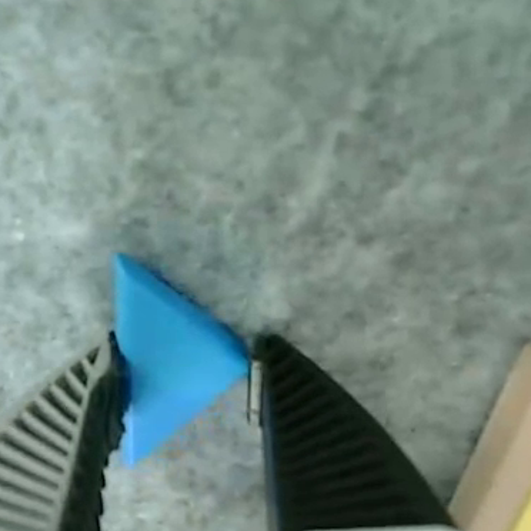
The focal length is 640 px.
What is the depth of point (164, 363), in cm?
11.3
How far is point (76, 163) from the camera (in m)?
0.097
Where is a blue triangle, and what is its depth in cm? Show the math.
Pixel: (167, 351)
Edges: (126, 360), (247, 354)
Span in pixels = √((247 - 126)² + (360 - 354)²) = 121 px
Physical span ≈ 2.1 cm
Depth = focal length × physical span / span in pixels = 640 × 2.1 / 121 = 11.1 cm
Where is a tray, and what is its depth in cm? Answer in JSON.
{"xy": [523, 417], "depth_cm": 11.9}
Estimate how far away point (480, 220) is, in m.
0.103
